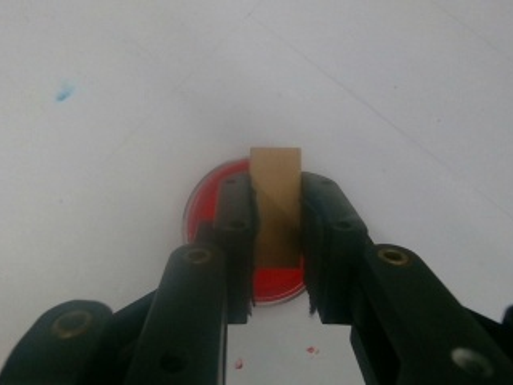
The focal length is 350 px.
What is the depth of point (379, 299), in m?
0.063
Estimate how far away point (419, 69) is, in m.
0.236
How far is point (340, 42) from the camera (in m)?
0.233
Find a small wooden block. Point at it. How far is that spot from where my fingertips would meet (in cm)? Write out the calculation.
Where the fingertips would meet: at (273, 212), depth: about 11.2 cm
Small wooden block: at (273, 162), depth: about 9.8 cm
Forward = object depth - fingertip depth = 9.8 - 11.2 = -1.4 cm
Right of the fingertips: about -0.1 cm
Down from the fingertips: about -1.5 cm
Straight-line distance = sqrt(forward^2 + right^2 + down^2) = sqrt((-1.4)^2 + (-0.1)^2 + (-1.5)^2) = 2.1 cm
